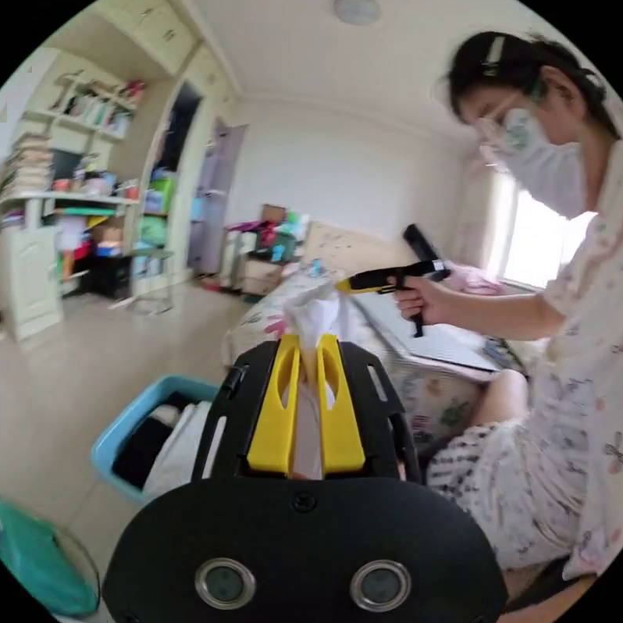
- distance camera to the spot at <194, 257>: 409 centimetres.
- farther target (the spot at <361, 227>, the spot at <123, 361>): The spot at <361, 227>.
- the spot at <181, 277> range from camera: 384 centimetres.
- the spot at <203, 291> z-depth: 370 centimetres.
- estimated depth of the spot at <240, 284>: 375 centimetres.
